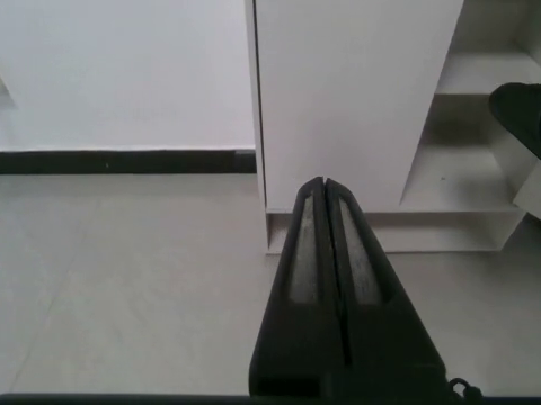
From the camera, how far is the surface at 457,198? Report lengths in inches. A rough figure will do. 23
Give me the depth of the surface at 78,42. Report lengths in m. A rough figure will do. 0.63
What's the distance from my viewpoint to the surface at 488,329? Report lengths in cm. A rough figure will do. 57
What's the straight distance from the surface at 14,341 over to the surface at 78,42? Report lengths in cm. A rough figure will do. 48
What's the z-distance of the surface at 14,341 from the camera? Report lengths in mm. 582
